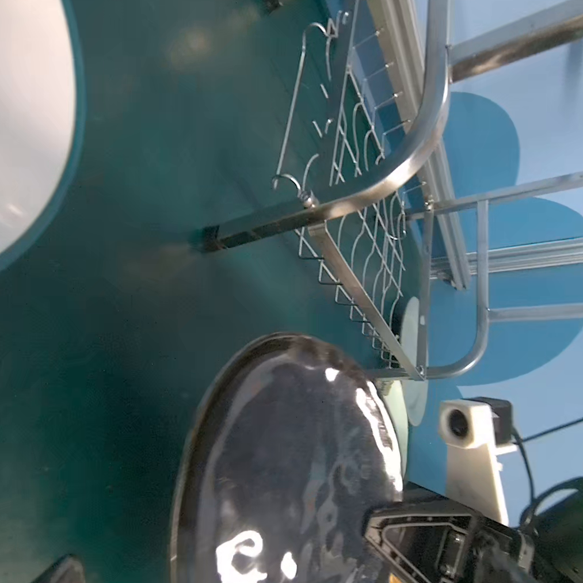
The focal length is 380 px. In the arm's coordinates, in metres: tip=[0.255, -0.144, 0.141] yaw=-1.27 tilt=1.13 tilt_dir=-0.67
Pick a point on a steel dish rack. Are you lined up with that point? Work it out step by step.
Steel dish rack: pixel (355, 202)
Spot straight below the gripper: (11, 482)
Gap right in the picture ≈ 0.108 m
Gap up in the picture ≈ 0.126 m
Picture right, in the arm's axes = (cos(yaw), sin(yaw)) = (cos(-1.27), sin(-1.27)) = (0.296, -0.955)
Picture up, in the arm's axes = (-sin(yaw), cos(yaw)) = (0.955, 0.296)
Move = gap right * picture right + gap up * picture up = 0.108 * (0.296, -0.955) + 0.126 * (0.955, 0.296) = (0.152, -0.066) m
New position = tip + move = (0.255, -0.144) + (0.152, -0.066) = (0.407, -0.210) m
Length of the move = sqrt(0.152^2 + (-0.066)^2) = 0.166 m
Lined up (within 0.02 m)? 0.166 >= 0.02, so no
